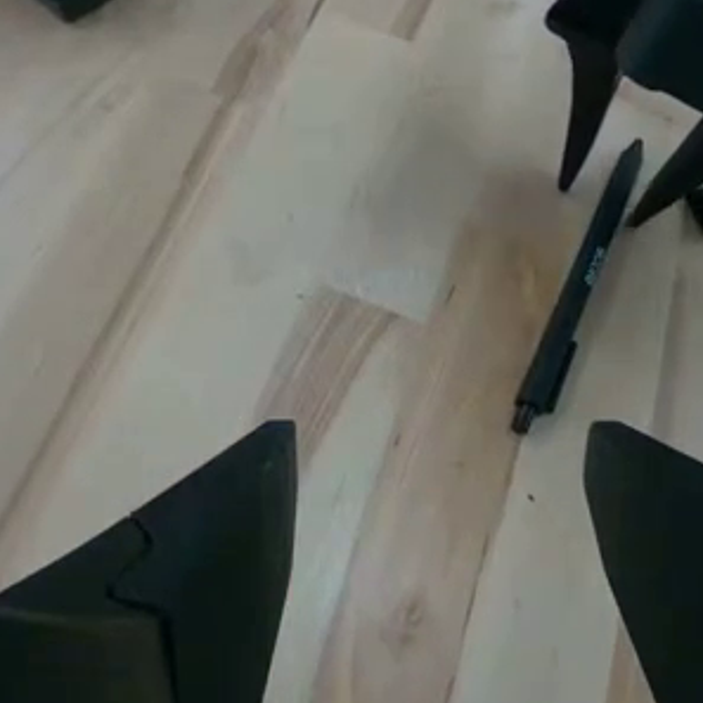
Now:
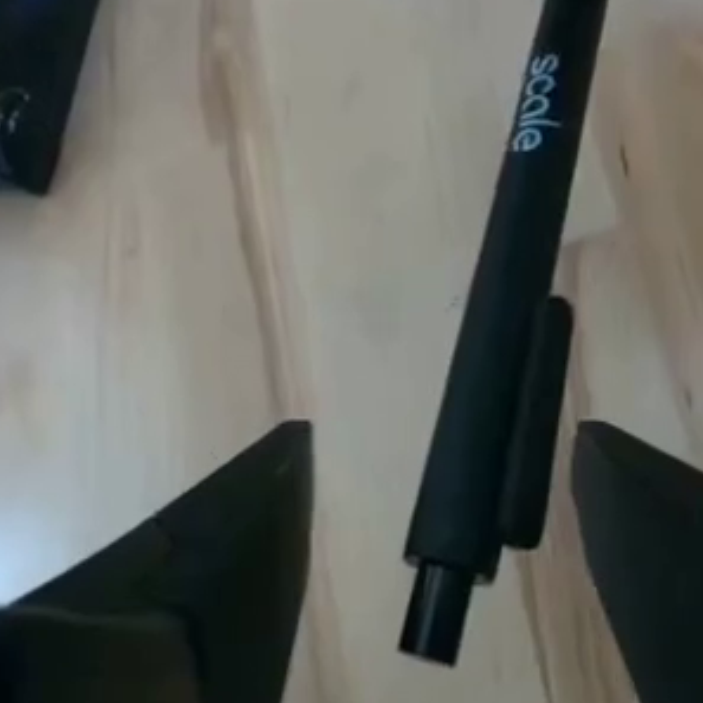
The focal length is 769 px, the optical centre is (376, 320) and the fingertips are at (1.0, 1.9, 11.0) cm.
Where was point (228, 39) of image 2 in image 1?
[273, 41]
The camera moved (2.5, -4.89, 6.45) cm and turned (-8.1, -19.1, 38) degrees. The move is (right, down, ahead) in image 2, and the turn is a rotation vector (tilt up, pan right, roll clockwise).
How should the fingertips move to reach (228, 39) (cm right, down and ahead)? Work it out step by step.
Same point in image 1: (273, 41)
Lens distortion: small
Without the rotation = (273, 41) rotated by (8.1, 19.1, -38) degrees = (323, -26)
Disparity in x = 323 − 228 = 95 px
Pixels from centre = 323 − 376 = -53 px
Depth = (focal length × move right − pixels from centre × move ahead) / disparity = (769 × 2.5 − (-53) × 6.45) / 95 = (1922.5 − (-341.85)) / 95 = 2264.35 / 95 = 23.8 cm
Right of the camera = (x − centre x) × depth / focal length = (228 − 376) × 23.8 / 769 = -4.6 cm
Down from the camera = (y − centre y) × depth / focal length = (39 − 320) × 23.8 / 769 = -8.7 cm
From the fingertips = (right, down, depth) − fingertips = (-4.6, -8.7, 23.8) − (1.0, 1.9, 11.0) = (-5.6, -10.6, 12.8) cm
Would closing now pinch that exact spot? no
